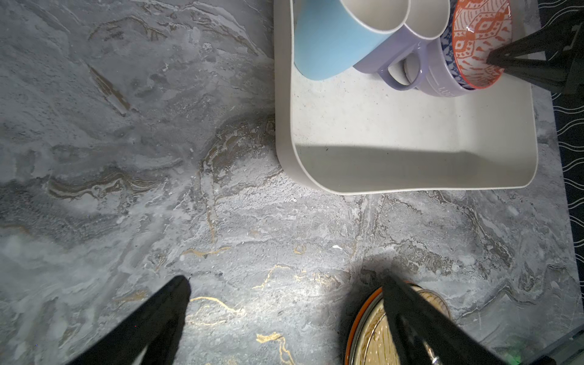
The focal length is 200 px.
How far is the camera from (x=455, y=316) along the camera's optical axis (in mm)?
313

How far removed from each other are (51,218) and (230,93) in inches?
7.41

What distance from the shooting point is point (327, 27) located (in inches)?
6.96

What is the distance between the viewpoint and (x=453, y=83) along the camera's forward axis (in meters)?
0.257

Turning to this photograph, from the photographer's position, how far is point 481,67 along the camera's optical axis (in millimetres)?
278

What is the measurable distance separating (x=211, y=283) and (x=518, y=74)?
430 millimetres

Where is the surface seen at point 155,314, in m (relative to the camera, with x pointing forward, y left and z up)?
(0.080, 0.052, -0.052)

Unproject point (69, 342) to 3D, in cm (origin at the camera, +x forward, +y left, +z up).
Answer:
(16.9, 18.0, -13.4)

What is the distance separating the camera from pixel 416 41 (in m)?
0.217

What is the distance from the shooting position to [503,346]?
34.4cm

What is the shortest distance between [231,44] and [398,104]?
0.244 m

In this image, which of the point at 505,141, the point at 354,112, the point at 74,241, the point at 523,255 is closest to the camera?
the point at 74,241

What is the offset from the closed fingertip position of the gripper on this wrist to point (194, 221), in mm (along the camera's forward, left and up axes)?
(112, 93, 3)

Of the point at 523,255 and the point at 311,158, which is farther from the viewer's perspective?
the point at 523,255

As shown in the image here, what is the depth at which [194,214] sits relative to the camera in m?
0.207

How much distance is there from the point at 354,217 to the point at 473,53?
0.266m

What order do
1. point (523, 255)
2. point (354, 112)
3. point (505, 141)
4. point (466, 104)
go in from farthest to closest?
point (523, 255), point (466, 104), point (505, 141), point (354, 112)

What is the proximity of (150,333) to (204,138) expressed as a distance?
0.553 feet

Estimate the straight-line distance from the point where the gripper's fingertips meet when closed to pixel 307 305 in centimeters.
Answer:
17.6

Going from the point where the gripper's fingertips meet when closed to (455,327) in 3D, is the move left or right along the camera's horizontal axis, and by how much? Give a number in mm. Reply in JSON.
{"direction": "right", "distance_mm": 50}

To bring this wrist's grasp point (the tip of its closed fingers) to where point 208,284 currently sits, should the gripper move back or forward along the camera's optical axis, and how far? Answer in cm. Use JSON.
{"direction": "forward", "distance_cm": 11.2}

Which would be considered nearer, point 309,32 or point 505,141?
point 309,32

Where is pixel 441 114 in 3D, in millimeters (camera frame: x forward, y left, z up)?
(334, -252, 86)

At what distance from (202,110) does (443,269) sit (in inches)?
15.72

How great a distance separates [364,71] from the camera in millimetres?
284

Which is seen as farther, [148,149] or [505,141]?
[505,141]

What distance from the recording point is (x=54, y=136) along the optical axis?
0.176m
